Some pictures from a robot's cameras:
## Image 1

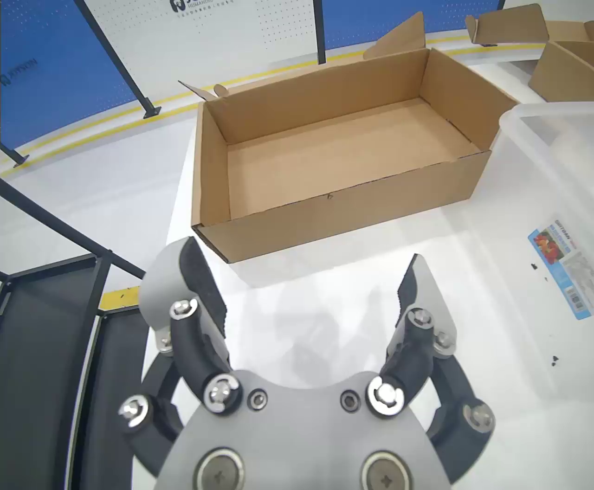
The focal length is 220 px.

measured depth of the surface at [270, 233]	0.200 meters.
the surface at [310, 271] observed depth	0.214 meters.
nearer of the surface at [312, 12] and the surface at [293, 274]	The surface at [293, 274].
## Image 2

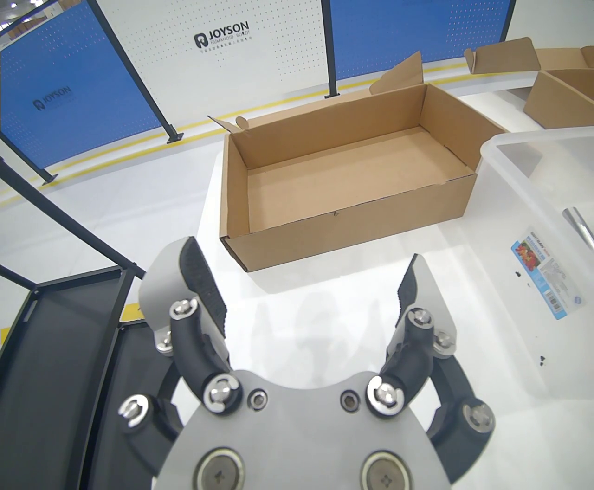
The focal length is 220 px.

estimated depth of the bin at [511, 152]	0.175 meters.
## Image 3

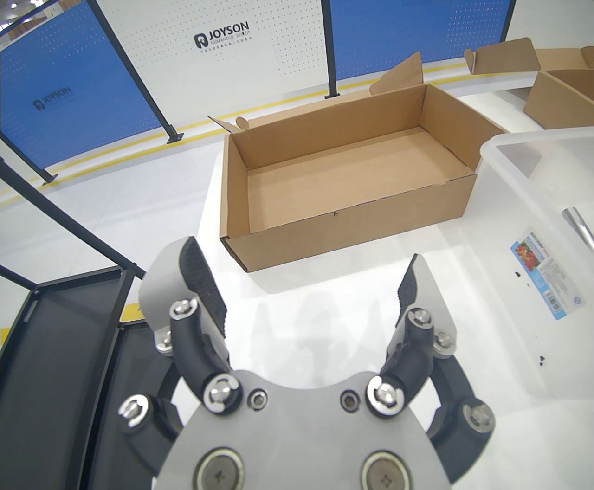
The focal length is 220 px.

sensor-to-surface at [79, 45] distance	1.181 meters.
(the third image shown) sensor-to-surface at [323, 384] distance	0.184 meters.
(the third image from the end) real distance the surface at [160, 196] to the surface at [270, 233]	1.120 meters.
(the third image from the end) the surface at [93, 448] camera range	0.546 meters.
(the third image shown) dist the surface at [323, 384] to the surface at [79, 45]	2.125 meters.
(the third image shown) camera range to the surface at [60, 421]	0.383 meters.
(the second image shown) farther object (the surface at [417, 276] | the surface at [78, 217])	The surface at [78, 217].
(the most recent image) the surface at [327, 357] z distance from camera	0.195 meters.
